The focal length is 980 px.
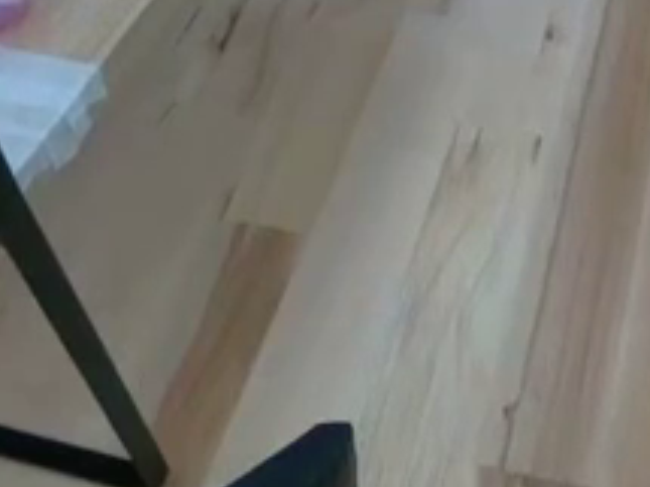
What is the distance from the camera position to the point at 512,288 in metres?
0.38

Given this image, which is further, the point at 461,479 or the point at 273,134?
the point at 273,134

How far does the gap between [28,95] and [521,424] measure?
0.20m

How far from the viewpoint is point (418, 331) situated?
374 mm

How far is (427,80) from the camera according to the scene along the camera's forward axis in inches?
18.17

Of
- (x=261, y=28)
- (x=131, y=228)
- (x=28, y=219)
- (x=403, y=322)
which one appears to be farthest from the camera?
(x=261, y=28)

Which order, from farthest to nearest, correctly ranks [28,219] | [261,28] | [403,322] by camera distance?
[261,28], [403,322], [28,219]

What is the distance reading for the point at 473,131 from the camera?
1.440 ft

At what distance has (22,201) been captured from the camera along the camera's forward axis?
0.23m

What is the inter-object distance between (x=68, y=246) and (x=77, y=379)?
6.6 cm

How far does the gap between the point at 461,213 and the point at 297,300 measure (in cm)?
7.9

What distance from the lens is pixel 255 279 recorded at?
1.306 feet

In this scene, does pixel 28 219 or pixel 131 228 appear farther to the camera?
pixel 131 228

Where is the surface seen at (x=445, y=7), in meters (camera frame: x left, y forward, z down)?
(-0.062, 0.494, -0.118)

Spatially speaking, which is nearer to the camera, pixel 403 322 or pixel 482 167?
pixel 403 322

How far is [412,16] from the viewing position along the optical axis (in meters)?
0.49

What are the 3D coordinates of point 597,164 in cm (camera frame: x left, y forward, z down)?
(-11.9, 41.9, -3.4)

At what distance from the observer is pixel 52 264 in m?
0.25

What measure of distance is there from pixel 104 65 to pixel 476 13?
27.3 centimetres

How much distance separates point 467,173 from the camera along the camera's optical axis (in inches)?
16.66

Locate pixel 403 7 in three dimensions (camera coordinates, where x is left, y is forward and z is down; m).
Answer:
(-0.041, 0.497, -0.118)

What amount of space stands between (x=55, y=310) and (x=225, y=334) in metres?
0.13

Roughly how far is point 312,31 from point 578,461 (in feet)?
0.84
